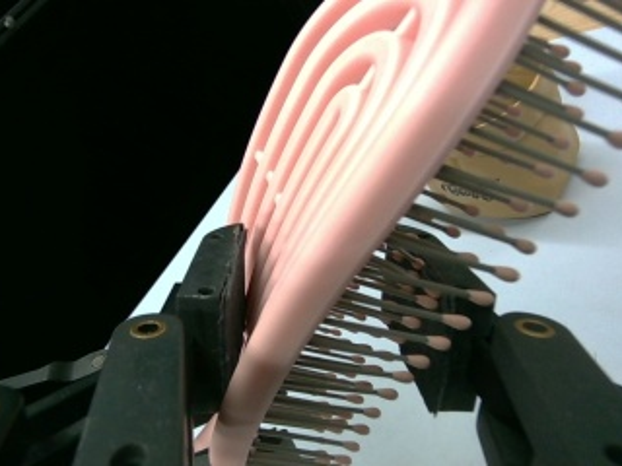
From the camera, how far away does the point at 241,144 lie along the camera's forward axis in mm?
1542

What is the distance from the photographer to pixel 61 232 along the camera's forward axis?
1.050 m

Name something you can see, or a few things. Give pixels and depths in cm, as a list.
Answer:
- bristles [455, 321]: 8.0 cm

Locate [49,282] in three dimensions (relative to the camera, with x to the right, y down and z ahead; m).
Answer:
(-0.680, 0.129, 1.049)

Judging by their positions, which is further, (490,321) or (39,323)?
(39,323)

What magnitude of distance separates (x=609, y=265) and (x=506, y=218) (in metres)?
0.058

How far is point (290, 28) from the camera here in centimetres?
149.1

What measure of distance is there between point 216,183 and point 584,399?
148.2 centimetres

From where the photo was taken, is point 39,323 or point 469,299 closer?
point 469,299

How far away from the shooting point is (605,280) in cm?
21.0

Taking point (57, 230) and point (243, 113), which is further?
point (243, 113)

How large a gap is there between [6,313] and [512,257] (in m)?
1.161

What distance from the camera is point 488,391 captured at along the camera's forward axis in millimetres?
78

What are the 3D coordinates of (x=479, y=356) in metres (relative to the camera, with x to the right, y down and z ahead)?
(0.031, 0.023, 0.081)

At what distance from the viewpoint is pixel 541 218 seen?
25.0cm

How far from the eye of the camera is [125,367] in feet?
0.200

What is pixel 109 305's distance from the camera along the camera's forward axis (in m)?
1.190

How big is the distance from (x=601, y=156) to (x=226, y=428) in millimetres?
261
